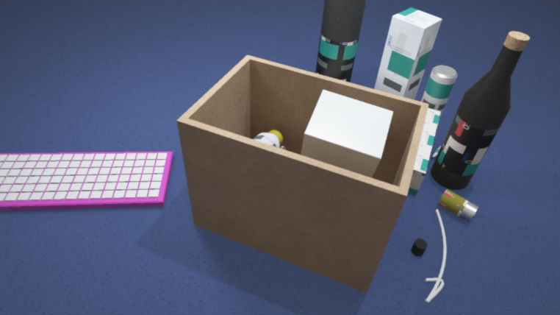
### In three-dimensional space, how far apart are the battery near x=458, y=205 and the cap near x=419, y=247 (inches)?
5.0 inches

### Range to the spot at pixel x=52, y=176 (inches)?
27.5 inches

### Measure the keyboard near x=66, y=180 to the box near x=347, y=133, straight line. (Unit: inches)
19.8 inches

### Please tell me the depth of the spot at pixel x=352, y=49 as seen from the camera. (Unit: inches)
33.7 inches

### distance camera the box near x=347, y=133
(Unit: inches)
19.8 inches

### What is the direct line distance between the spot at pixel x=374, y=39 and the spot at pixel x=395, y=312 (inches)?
35.4 inches

